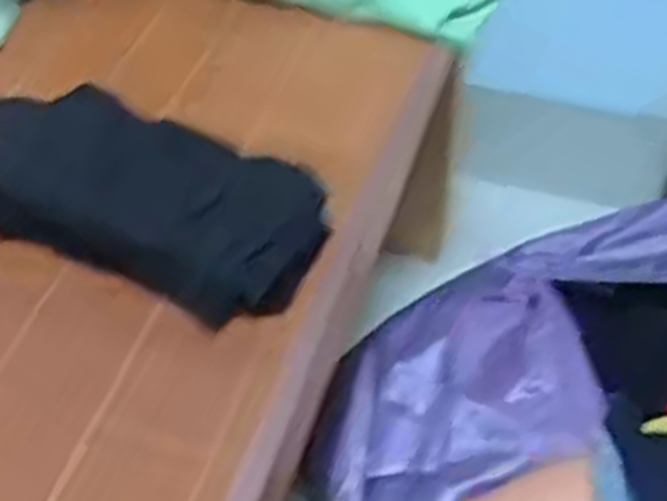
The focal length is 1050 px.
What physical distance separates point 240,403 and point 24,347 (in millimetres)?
116

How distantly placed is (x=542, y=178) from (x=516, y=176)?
28 mm

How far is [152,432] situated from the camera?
49.7 cm

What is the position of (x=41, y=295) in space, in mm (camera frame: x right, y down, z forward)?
(-158, 25, 556)

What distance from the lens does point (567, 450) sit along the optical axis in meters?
0.665

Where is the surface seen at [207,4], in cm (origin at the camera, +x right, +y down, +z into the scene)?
(-9.2, -18.2, 75.7)

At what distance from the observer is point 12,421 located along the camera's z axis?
505 millimetres

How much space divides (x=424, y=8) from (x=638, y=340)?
31.7 centimetres

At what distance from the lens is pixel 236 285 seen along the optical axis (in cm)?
53.6

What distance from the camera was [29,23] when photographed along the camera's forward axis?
768mm

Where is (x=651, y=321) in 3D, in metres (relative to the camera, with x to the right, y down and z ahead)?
(0.246, 0.053, 0.893)

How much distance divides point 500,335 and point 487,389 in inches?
1.45

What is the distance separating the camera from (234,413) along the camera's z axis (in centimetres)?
51.5

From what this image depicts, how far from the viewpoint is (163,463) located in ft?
1.601

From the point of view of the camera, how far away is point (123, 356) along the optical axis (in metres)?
0.522

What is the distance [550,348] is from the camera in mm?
724
